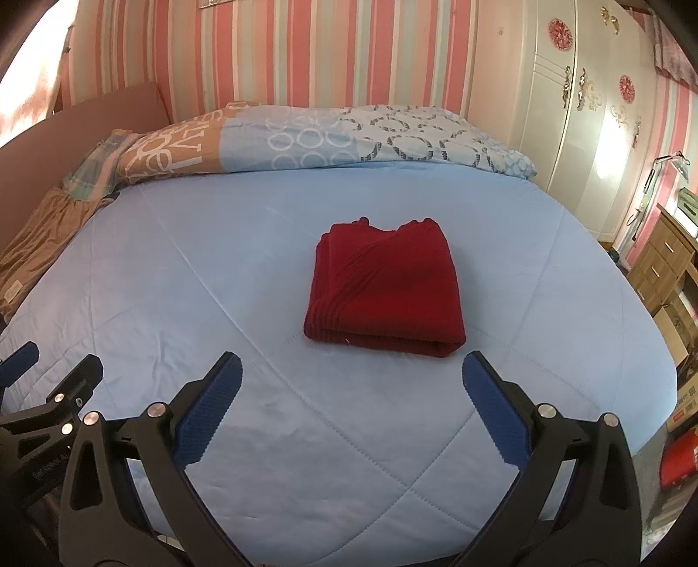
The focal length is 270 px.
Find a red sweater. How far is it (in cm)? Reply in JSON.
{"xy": [384, 292], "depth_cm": 34.9}
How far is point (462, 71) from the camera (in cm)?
131.7
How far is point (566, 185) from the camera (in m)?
1.235
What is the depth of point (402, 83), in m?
1.418
